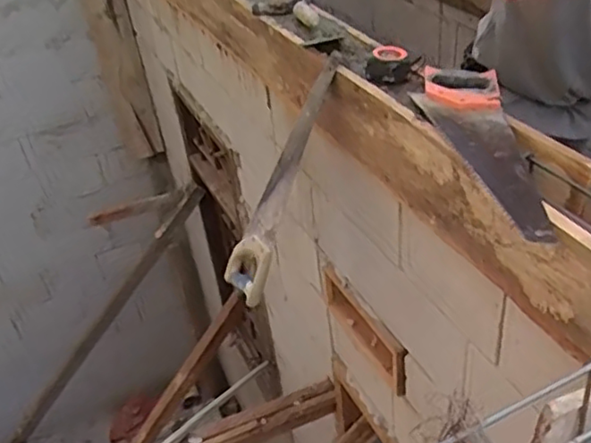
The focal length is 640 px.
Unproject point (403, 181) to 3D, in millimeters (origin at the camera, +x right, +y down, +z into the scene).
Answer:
(179, -66, 1059)

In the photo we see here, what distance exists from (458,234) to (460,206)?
47mm

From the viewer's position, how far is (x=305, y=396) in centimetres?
192.4

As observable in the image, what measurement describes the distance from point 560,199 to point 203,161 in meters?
2.005

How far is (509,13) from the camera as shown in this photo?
112.6 centimetres

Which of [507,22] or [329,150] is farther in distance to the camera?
[329,150]

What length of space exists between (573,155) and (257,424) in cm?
133.0

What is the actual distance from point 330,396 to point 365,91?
3.641 ft

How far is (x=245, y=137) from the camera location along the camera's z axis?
6.597 feet

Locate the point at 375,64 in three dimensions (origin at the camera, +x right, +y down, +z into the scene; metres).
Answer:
(0.131, -0.259, 1.055)

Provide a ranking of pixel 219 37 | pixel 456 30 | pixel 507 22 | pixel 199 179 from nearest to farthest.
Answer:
pixel 507 22
pixel 219 37
pixel 456 30
pixel 199 179

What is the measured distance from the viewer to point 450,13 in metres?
2.348

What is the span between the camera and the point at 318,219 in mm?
1594

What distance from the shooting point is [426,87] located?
3.282ft

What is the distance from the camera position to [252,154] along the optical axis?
2.039 metres

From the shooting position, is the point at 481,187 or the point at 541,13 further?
the point at 541,13

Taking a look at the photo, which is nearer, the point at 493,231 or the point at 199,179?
the point at 493,231

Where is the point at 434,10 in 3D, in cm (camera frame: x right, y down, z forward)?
(52.8, -80.2, 241.2)

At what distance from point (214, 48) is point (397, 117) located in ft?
3.389

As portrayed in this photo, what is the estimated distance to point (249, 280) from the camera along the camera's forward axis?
4.332ft

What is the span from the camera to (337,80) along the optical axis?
114.6 cm

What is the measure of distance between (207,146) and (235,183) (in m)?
0.492

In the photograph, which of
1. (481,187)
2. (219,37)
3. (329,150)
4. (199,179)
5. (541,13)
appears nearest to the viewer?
(481,187)
